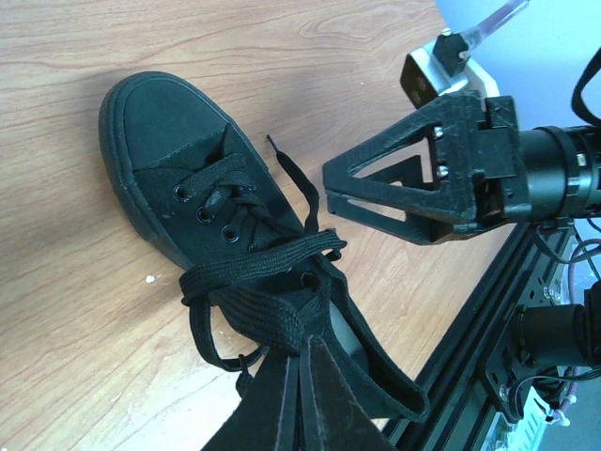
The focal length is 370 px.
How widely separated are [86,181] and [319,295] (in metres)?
0.14

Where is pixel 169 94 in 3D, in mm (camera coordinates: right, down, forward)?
(-69, -72, 199)

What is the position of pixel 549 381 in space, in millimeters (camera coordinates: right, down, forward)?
(293, 179, 421)

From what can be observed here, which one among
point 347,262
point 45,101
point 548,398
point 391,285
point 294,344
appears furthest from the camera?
point 548,398

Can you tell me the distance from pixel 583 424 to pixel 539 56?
0.51 m

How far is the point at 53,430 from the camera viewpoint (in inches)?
6.64

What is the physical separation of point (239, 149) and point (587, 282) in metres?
0.63

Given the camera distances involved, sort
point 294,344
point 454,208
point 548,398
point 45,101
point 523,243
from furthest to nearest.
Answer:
point 523,243
point 548,398
point 45,101
point 454,208
point 294,344

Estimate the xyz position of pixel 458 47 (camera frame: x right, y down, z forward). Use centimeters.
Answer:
(10.0, -11.2, 22.6)

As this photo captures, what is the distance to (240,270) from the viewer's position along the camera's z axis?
0.461 feet

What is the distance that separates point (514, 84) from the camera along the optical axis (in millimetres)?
587

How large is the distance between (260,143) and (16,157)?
154 mm

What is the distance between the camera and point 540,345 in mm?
381

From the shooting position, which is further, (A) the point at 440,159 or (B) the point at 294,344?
(A) the point at 440,159

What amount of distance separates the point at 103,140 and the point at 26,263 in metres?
0.07

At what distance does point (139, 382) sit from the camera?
0.636ft

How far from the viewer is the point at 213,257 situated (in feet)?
0.64

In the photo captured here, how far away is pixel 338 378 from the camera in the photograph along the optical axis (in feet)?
0.23

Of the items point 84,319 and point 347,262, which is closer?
point 84,319

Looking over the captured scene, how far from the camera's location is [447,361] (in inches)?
13.67

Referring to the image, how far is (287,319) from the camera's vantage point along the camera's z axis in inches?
3.46

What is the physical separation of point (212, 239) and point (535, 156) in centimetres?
18.3

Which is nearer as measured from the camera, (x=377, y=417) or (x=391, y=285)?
(x=377, y=417)
